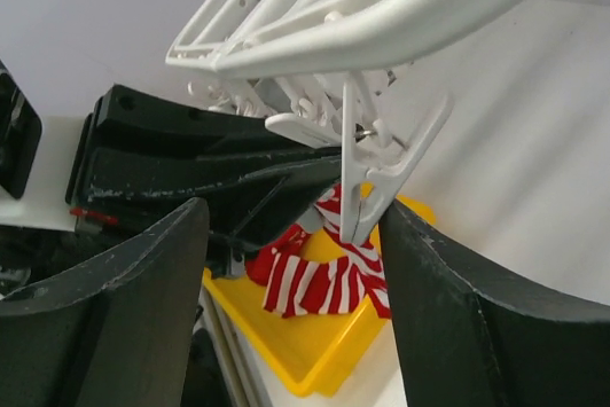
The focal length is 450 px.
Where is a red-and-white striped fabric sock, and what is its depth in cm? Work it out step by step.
Pixel: (303, 286)
Edges: (265, 308), (372, 246)
Size in pixels = sqrt((372 - 265)**2 + (308 - 246)**2) = 124 px
True size ~ 16.8 cm
Distance from the camera = focal length * true size / size in pixels = 450 * 16.8 / 124 = 61.0 cm
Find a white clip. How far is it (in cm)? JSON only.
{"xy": [362, 213], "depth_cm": 14.2}
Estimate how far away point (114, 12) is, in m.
0.657
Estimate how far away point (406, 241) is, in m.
0.111
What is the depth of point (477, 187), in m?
0.564
